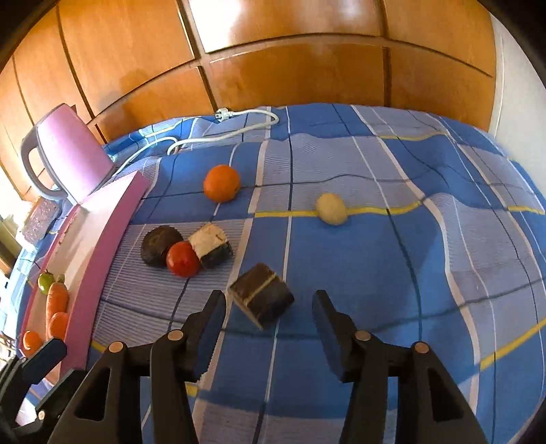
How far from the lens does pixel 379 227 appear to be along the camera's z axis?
6.21 inches

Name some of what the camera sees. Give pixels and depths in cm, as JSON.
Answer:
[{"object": "pale ball", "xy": [331, 209], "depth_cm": 16.0}, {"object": "dark round fruit", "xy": [160, 244], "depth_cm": 16.4}, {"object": "orange", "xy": [222, 183], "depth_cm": 19.8}, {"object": "red tomato", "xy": [183, 259], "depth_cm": 14.8}, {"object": "blue checked cloth", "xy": [375, 273], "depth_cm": 13.2}]

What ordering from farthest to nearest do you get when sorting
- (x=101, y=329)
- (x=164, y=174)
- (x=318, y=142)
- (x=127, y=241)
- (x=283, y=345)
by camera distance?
(x=164, y=174) > (x=318, y=142) > (x=127, y=241) > (x=101, y=329) > (x=283, y=345)

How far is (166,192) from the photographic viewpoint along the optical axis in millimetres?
256

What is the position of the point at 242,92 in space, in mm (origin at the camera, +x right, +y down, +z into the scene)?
(-55, -312, 365)

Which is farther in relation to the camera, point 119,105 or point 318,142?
point 119,105

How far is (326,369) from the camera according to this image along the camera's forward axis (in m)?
0.10

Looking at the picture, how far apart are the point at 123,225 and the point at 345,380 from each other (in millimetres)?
264

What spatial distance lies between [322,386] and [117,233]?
0.815ft

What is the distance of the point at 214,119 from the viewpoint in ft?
1.30

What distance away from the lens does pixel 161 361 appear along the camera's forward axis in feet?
0.19

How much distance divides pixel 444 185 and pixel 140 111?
0.61 meters

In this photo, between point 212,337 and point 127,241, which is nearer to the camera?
point 212,337

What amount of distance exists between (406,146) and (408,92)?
0.24 m

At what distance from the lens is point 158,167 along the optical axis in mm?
285

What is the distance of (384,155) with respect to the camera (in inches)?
8.70

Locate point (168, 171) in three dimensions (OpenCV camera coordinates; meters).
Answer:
(-0.149, -0.100, 0.276)

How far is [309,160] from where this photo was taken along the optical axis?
23.5 cm
